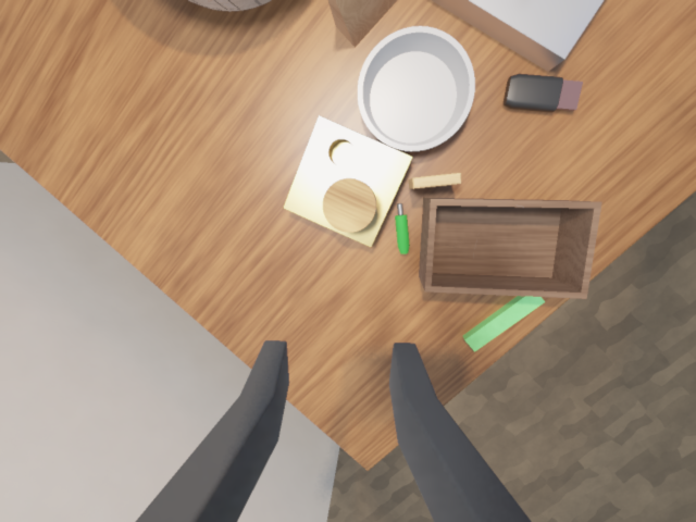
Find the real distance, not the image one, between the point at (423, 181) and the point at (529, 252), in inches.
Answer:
5 in
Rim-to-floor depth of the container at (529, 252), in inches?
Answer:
2 in
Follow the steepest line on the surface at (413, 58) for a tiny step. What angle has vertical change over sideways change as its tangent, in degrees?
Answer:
1 deg
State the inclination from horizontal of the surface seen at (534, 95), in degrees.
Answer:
0 deg
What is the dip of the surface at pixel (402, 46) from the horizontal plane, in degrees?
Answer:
76 deg
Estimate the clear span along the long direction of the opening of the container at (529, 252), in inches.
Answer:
4 in
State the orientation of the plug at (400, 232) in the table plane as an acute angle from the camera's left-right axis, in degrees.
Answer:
83 deg
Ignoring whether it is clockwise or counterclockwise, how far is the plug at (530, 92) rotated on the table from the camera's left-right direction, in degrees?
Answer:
6 deg
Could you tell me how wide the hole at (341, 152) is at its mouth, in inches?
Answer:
1 in
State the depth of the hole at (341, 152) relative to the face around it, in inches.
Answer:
1 in
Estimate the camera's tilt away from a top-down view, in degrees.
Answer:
13 deg
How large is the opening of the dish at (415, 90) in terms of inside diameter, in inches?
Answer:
3 in
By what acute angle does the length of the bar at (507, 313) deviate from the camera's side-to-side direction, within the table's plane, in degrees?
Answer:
42 deg
